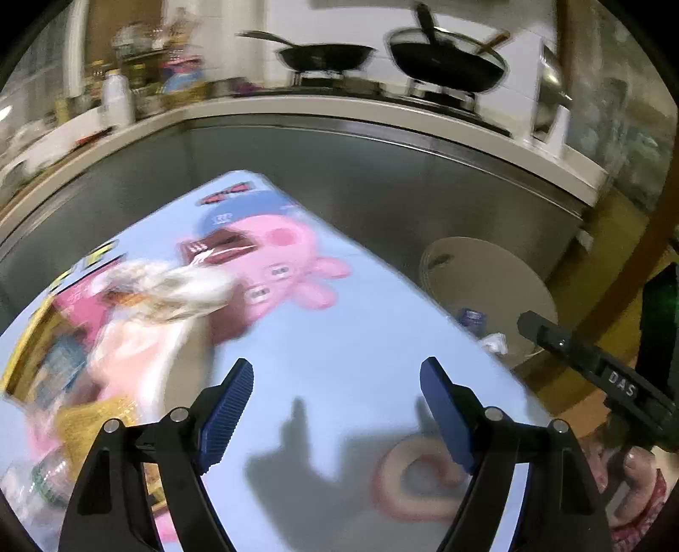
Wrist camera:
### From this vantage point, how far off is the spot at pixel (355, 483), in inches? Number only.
5.5

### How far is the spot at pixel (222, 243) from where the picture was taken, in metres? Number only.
0.262

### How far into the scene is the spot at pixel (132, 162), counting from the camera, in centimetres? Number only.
52.1

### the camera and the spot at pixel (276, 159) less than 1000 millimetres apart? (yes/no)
Yes.

